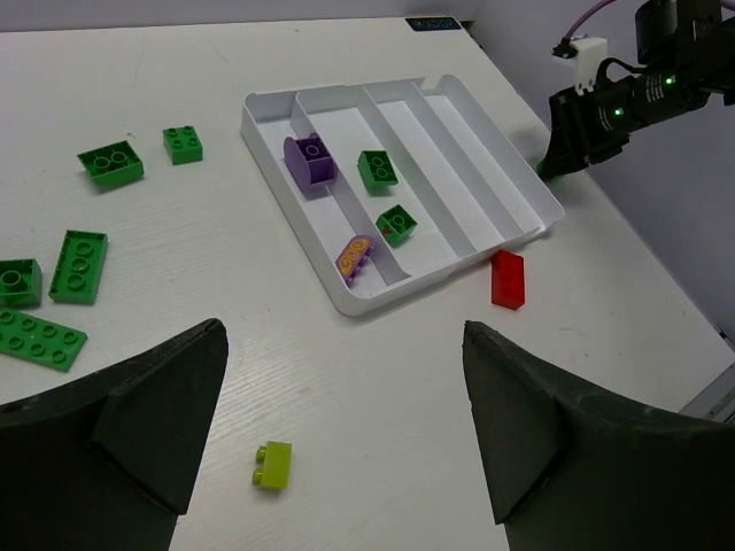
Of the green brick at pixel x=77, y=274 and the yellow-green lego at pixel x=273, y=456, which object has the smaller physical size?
yellow-green lego

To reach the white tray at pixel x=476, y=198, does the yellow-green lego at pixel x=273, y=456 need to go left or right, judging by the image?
right

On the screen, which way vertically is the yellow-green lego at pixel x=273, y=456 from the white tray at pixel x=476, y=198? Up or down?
down

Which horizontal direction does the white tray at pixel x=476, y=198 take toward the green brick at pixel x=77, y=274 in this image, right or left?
left

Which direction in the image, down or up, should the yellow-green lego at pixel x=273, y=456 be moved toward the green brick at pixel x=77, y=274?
up

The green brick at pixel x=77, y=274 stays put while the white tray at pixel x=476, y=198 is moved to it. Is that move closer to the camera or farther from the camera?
closer

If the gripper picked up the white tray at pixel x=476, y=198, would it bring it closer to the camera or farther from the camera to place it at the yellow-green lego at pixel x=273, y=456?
closer

